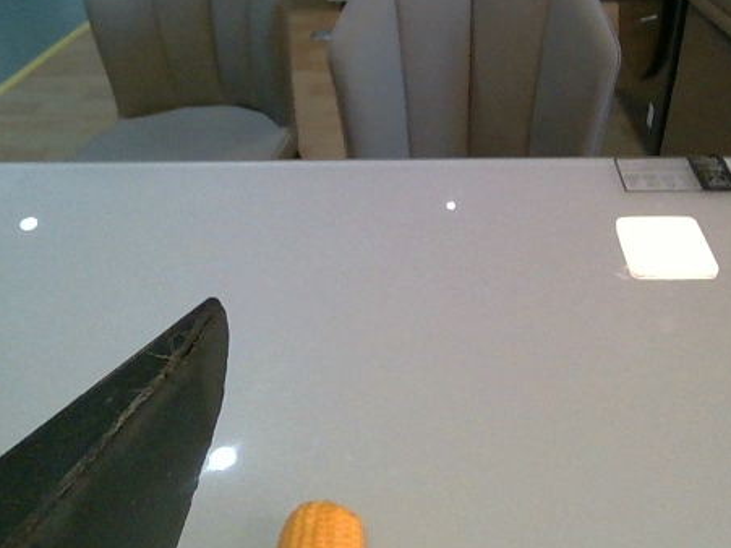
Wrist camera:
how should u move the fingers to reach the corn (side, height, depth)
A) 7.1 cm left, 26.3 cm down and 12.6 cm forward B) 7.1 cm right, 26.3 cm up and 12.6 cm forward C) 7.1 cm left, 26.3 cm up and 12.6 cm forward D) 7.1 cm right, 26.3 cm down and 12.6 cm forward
A) 7.1 cm left, 26.3 cm down and 12.6 cm forward
